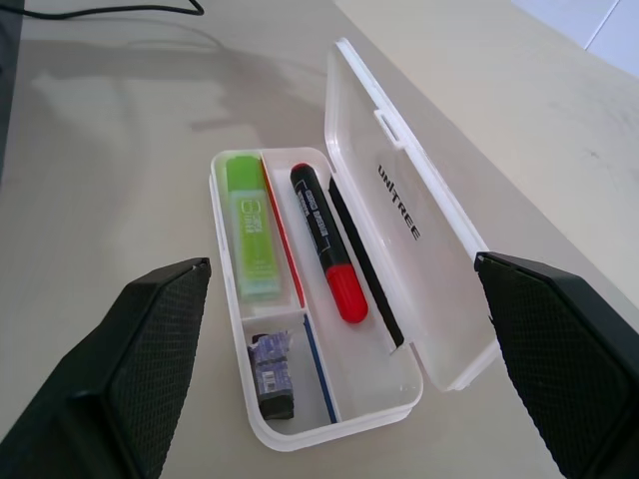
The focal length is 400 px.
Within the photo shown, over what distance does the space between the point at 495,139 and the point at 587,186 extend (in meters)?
0.094

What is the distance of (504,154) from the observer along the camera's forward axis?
378mm

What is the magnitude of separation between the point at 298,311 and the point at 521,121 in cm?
35.9

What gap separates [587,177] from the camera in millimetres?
374

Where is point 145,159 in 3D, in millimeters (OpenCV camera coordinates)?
(-127, -61, 292)

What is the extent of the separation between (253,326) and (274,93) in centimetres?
24.8

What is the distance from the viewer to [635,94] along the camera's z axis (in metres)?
0.532

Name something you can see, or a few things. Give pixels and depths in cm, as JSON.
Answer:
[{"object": "red marker", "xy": [326, 242], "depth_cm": 24.6}, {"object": "pencil case", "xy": [351, 394], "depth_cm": 20.2}, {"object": "lime-green highlighter", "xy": [248, 226], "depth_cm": 24.5}]

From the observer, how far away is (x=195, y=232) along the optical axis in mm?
260

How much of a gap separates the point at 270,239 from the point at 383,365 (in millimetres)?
100

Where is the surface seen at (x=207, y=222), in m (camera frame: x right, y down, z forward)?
(-0.074, -0.013, 0.268)

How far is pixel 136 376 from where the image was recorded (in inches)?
2.42

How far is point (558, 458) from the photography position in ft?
0.224

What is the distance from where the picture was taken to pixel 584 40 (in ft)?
2.032

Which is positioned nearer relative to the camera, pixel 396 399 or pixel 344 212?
pixel 396 399

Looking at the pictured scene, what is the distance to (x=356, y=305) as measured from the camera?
0.224 m

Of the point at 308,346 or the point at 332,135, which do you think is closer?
the point at 308,346

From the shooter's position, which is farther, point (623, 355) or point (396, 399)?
point (396, 399)
